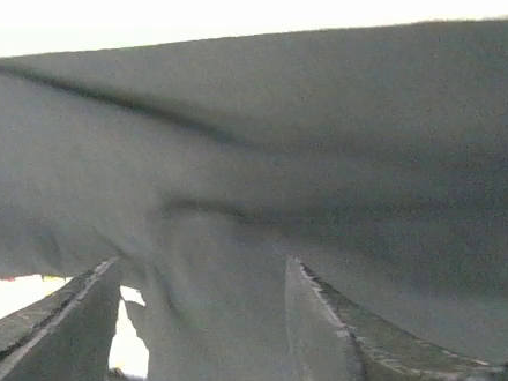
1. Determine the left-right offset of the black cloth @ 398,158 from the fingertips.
right 7 centimetres
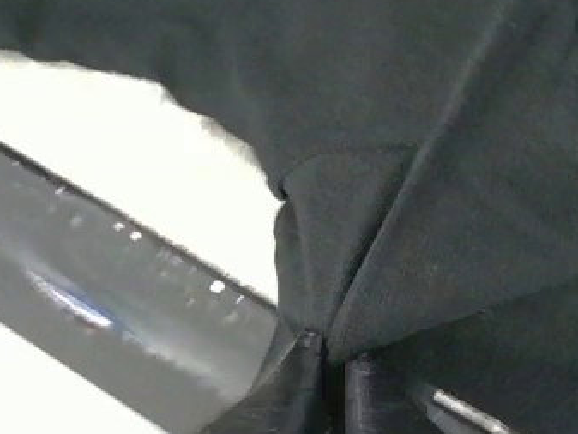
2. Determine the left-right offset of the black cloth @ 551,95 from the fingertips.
right 6 centimetres
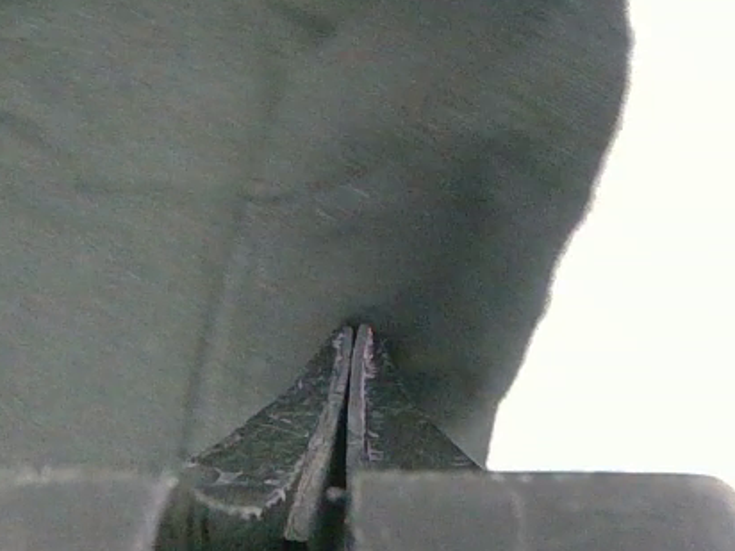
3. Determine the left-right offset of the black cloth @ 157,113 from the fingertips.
left 4 centimetres
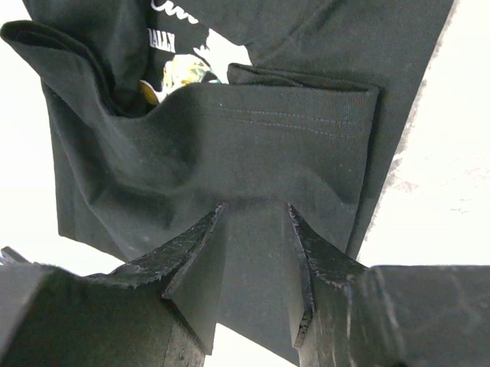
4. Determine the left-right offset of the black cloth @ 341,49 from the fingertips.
right 4 centimetres
